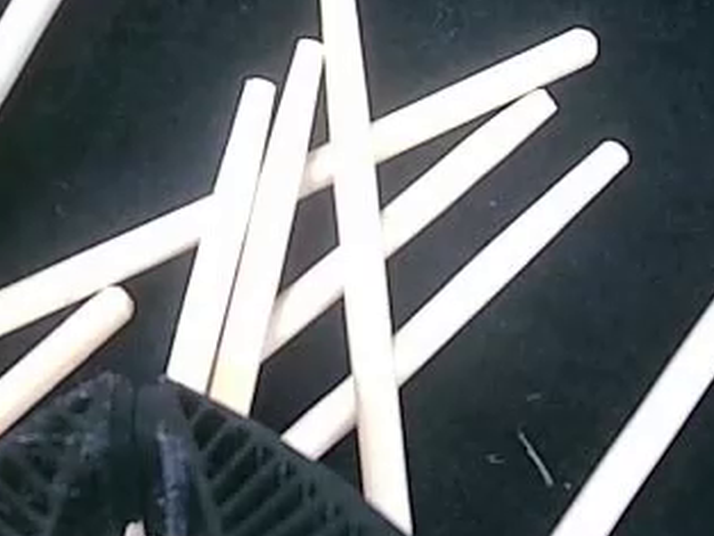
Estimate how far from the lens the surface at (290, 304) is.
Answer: 14.4 centimetres
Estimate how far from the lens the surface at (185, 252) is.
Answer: 14.5 centimetres
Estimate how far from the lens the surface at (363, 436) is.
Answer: 14.0 centimetres
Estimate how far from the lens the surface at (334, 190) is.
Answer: 14.8 centimetres
